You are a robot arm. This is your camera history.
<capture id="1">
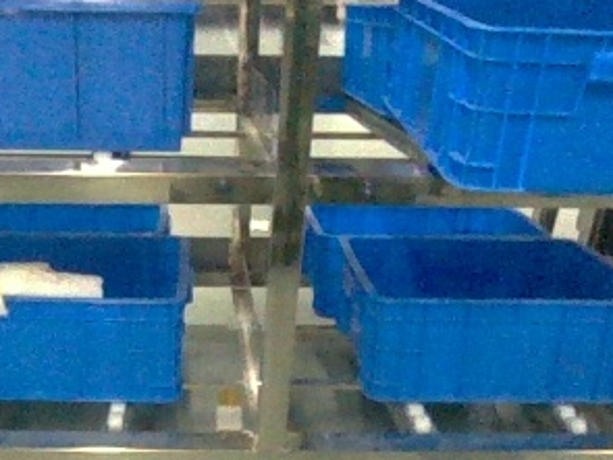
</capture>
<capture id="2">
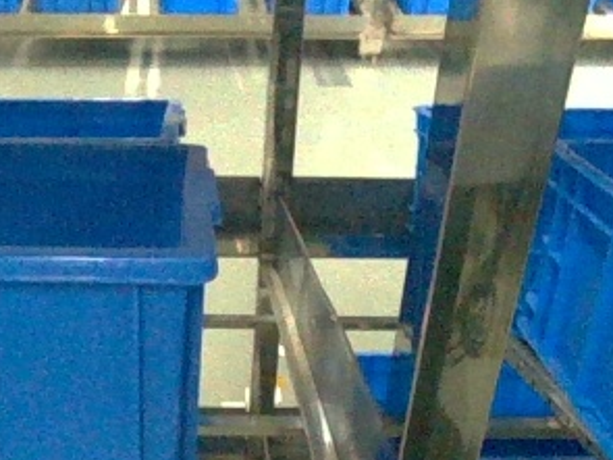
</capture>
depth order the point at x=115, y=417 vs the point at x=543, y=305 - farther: the point at x=543, y=305
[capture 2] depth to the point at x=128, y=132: 39.8 in
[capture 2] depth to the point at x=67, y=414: 17.9 in
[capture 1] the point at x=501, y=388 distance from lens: 50.9 in
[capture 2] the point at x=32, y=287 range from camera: 16.8 in
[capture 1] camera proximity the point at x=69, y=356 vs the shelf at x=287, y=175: the shelf at x=287, y=175
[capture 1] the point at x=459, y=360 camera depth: 50.0 in
